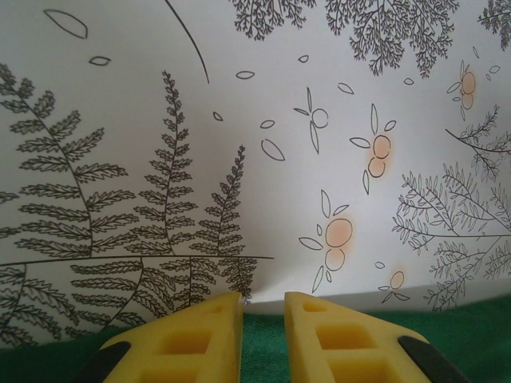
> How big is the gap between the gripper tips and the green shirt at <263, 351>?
1.8 centimeters.
